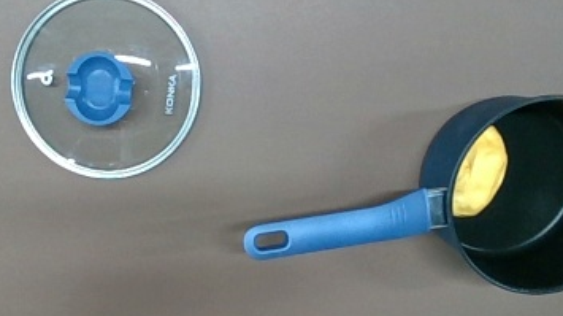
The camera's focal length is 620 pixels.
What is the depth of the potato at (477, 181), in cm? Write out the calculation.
Actual size ≈ 8.2 cm
Endpoints: (460, 217), (500, 136)
Size in the image = √((500 - 460)² + (217 - 136)²) = 90 px
Distance from the camera = focal length × actual size / size in the image = 620 × 8.2 / 90 = 56.5 cm
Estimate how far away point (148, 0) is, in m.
0.552
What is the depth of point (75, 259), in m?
0.596
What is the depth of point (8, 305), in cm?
60.3
